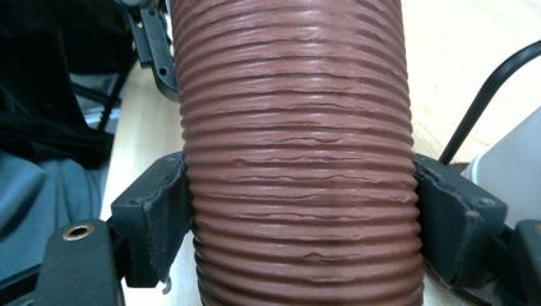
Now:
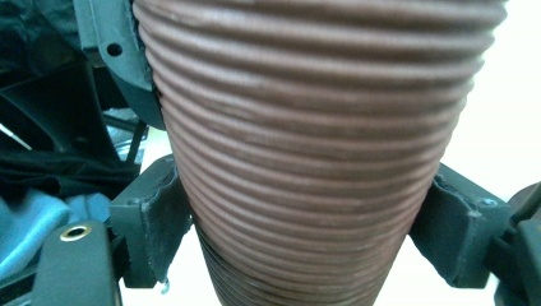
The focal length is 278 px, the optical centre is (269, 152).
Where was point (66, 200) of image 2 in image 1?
[40, 165]
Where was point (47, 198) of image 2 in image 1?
[20, 161]
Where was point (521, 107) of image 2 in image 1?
[444, 105]
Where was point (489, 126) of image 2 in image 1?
[418, 119]
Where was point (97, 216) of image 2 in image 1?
[72, 182]
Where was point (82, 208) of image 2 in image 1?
[57, 173]
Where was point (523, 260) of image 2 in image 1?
on the gripper
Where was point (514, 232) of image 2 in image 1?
on the gripper
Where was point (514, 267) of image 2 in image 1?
on the gripper
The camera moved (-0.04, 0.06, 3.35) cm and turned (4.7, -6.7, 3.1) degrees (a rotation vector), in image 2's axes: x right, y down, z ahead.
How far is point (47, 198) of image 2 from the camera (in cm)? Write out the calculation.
Same point in image 1: (20, 161)
Lens distortion: small
With the camera's turn undone = (20, 161) rotated by (-4.7, 6.7, -3.1) degrees = (73, 194)
Parallax in x = 73 − 47 = 26 px
Pixels from centre = 73 − 269 = -196 px
Depth = (focal length × move right − pixels from centre × move ahead) ÷ parallax = (278 × (-0.04) − (-196) × 3.35) ÷ 26 = (-11.12 − (-656.6)) ÷ 26 = 645.48 ÷ 26 = 24.8 cm
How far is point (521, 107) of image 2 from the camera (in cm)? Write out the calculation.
Same point in image 1: (444, 105)
Lens distortion: small
With the camera's turn undone = (444, 105) rotated by (-4.7, 6.7, -3.1) degrees = (488, 114)
Parallax in x = 488 − 521 = -33 px
Pixels from centre = 488 − 269 = 219 px
Depth = (focal length × move right − pixels from centre × move ahead) ÷ parallax = (278 × (-0.04) − 219 × 3.35) ÷ (-33) = (-11.12 − 733.65) ÷ (-33) = -744.77 ÷ (-33) = 22.6 cm
